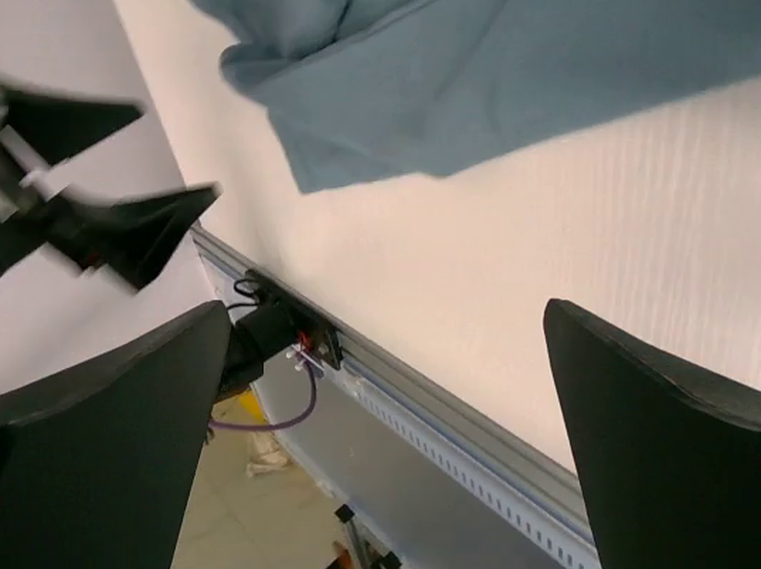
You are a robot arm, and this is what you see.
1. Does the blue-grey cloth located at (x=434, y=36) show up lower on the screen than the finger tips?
no
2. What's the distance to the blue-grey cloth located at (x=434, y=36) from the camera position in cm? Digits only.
29.4
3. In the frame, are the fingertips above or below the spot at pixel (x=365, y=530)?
above
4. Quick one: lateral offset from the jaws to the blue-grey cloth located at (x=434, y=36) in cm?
right by 2.5
